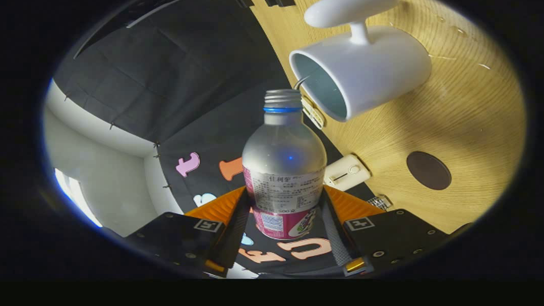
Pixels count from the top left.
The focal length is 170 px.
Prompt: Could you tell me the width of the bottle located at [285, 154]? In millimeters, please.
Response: 57mm

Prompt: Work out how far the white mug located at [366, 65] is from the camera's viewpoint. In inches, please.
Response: 3.1in

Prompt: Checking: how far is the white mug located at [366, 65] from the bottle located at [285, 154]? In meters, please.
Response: 0.078m

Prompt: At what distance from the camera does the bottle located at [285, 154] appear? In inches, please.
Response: 3.9in

